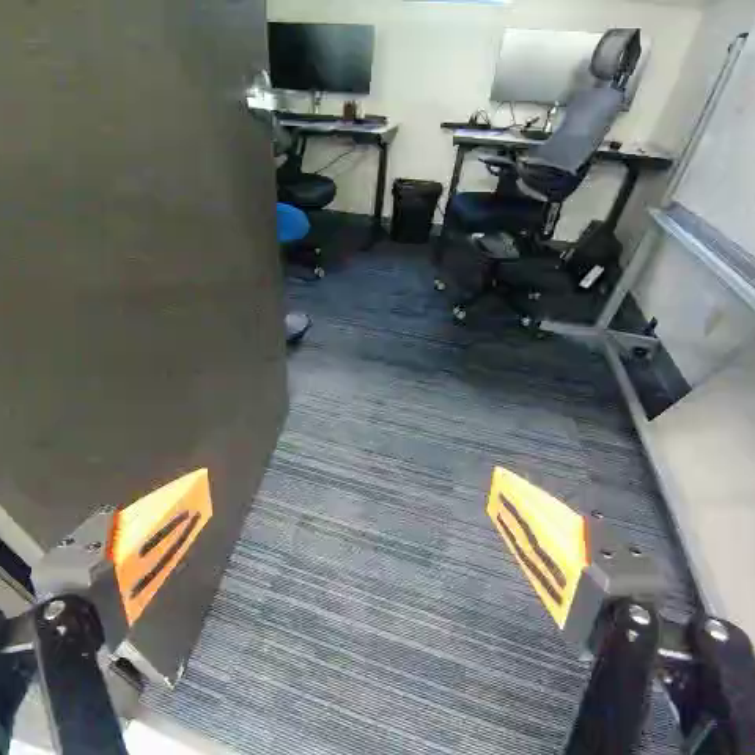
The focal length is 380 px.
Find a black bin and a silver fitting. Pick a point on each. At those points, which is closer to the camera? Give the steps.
Black bin: at (416, 208), depth ≈ 284.8 cm
Silver fitting: at (263, 96), depth ≈ 72.6 cm
Comparison: 72.6 < 284.8
Closer: silver fitting
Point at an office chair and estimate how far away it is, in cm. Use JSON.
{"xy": [565, 142], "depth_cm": 173.3}
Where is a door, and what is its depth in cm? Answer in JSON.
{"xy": [62, 238], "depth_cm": 37.7}
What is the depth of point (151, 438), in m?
0.591
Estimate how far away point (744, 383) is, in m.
1.100
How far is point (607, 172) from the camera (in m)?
2.485
